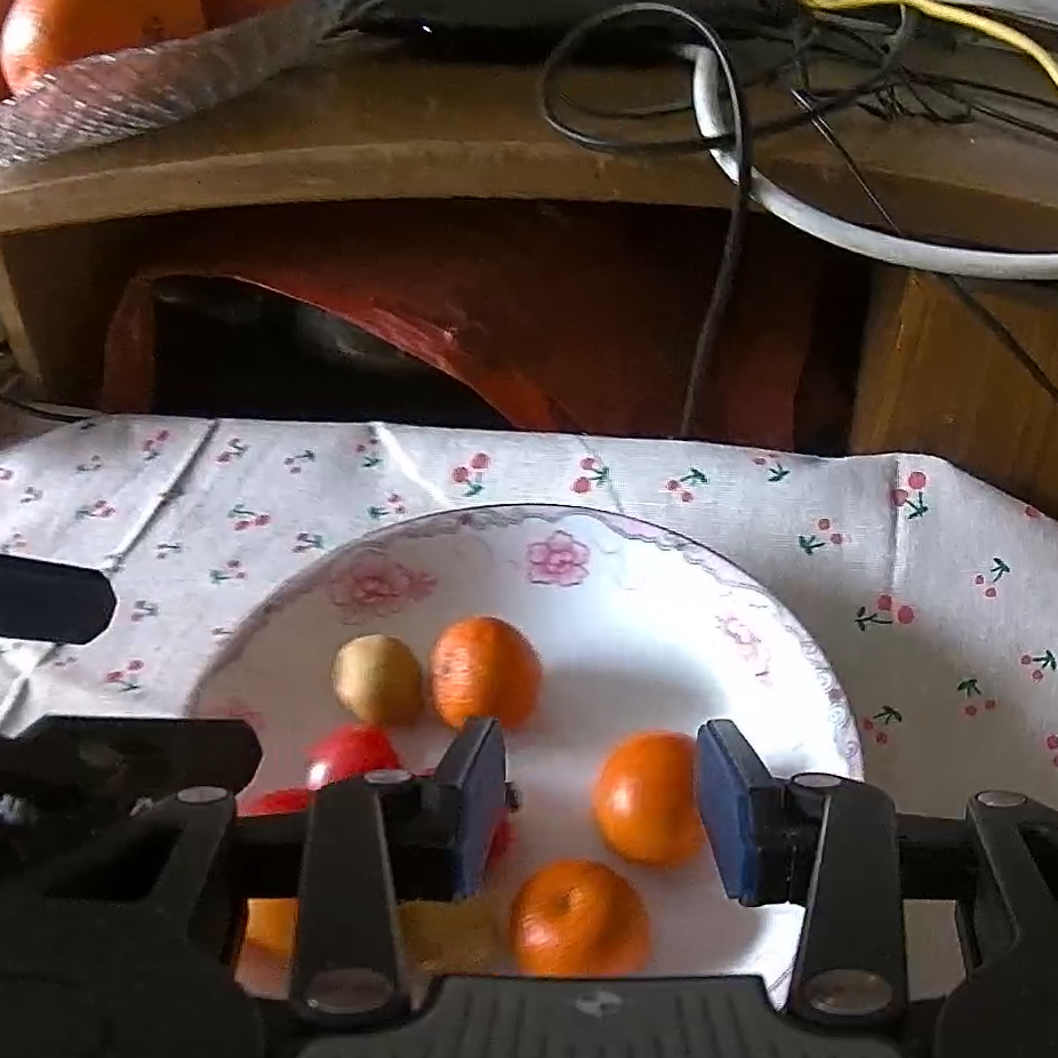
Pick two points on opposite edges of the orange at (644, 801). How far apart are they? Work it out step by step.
Physical size ≈ 3.4 cm
Endpoints: (637, 733), (652, 868)
Apparent size = √((652 - 637)² + (868 - 733)²) = 136 px
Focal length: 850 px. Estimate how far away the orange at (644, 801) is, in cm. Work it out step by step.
Distance = focal length · physical size / apparent size = 850 · 3.4 / 136 = 21.2 cm
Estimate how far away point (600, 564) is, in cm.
26.3
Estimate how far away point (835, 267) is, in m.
0.45
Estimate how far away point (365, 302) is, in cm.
34.9
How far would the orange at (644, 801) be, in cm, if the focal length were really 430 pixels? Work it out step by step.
Distance = focal length · physical size / apparent size = 430 · 3.4 / 136 = 10.8 cm
